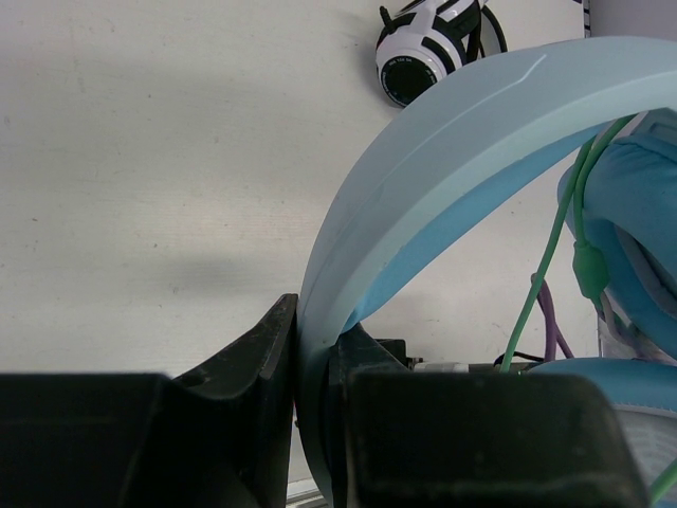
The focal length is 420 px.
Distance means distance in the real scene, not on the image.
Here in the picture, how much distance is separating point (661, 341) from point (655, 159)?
0.233 ft

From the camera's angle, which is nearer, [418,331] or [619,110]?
[619,110]

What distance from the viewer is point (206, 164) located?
1.324ft

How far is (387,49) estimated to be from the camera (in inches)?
17.25

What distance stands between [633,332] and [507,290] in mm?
433

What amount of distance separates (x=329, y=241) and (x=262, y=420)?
0.154 ft

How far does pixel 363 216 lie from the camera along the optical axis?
95 mm

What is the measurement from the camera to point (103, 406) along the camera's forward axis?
33 millimetres

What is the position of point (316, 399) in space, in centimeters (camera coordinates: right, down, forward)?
(-0.4, 3.6, 10.7)

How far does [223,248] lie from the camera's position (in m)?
0.41

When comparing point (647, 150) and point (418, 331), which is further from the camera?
point (418, 331)

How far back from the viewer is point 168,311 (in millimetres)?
384

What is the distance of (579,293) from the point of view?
0.66 m

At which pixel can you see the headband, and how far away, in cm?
[424, 170], 8.9 cm

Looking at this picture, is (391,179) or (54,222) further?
(54,222)

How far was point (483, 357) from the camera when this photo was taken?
1.836 feet

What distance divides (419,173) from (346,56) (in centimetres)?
44.3

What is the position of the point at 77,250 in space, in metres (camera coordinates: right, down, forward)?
(-0.217, -0.007, 0.353)
